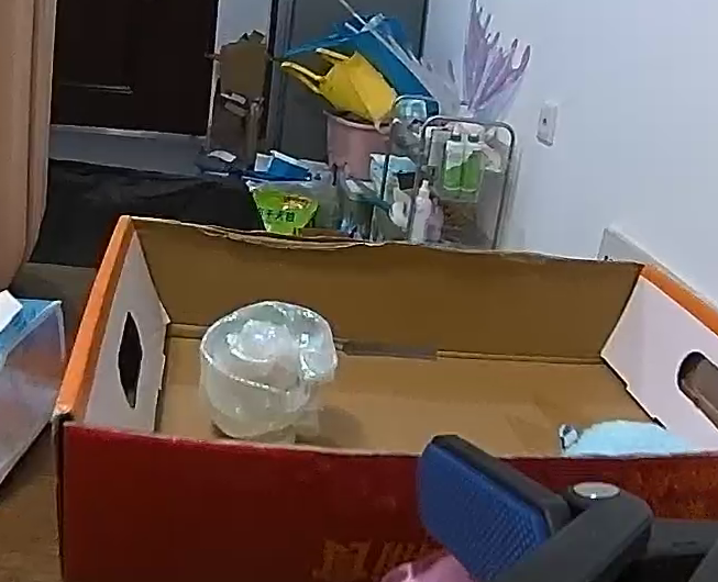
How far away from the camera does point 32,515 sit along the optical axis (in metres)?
0.29

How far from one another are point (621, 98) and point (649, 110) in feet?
0.37

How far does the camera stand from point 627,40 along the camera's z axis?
1.52 metres

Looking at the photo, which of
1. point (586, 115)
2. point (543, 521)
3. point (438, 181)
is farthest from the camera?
point (438, 181)

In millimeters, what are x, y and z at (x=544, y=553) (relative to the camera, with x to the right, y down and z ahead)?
(21, 28, 86)

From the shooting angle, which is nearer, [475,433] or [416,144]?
[475,433]

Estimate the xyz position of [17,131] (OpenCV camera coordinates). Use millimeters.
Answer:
(-176, -84, 396)

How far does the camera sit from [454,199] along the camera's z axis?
2.00 m

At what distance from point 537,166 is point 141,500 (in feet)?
5.91

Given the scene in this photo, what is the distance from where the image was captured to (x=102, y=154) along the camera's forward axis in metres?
4.18

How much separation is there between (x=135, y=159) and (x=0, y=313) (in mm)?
4051

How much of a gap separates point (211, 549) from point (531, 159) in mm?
1824

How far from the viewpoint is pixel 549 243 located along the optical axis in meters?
1.85

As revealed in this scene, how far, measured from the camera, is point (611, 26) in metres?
1.58

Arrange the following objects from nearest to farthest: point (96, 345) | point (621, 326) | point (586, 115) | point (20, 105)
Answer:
point (96, 345) → point (20, 105) → point (621, 326) → point (586, 115)

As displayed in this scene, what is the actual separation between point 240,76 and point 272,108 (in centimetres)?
95.8

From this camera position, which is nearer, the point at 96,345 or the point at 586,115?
the point at 96,345

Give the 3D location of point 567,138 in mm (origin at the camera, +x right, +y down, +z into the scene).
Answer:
(475, -326, 1777)

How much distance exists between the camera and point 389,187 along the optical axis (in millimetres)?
2327

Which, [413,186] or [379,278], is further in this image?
[413,186]

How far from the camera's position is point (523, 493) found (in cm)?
11.0

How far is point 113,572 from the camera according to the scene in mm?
261

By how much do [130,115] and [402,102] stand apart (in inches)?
105.67
